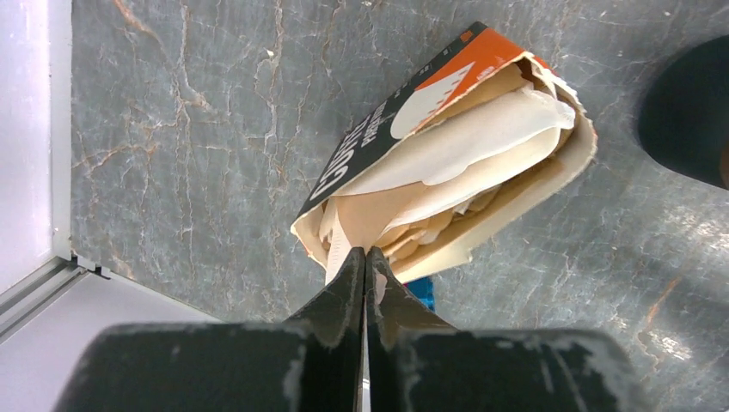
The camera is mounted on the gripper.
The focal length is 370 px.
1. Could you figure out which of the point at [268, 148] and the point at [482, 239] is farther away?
The point at [268, 148].
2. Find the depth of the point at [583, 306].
34.7 cm.
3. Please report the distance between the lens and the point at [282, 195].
33.4 cm.
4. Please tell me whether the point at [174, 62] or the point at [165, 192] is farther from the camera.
The point at [165, 192].
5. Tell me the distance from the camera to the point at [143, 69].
29.4 cm.
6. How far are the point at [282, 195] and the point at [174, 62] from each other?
13.4 cm.
